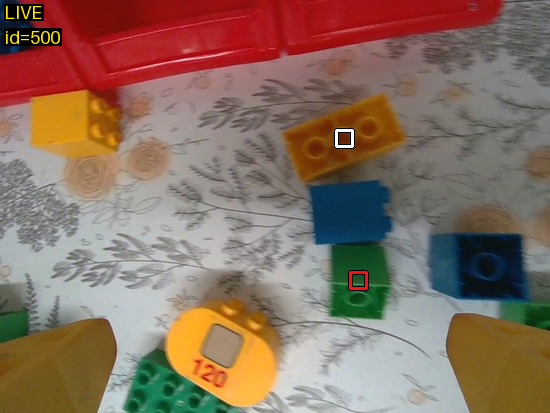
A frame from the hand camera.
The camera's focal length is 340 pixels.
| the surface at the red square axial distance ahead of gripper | 7.2 cm |
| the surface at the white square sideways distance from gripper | Right: 3.9 cm |
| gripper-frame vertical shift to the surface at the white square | Up: 2.5 cm |
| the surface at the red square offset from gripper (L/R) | Right: 4.2 cm |
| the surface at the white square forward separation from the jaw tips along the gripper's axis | 12.4 cm |
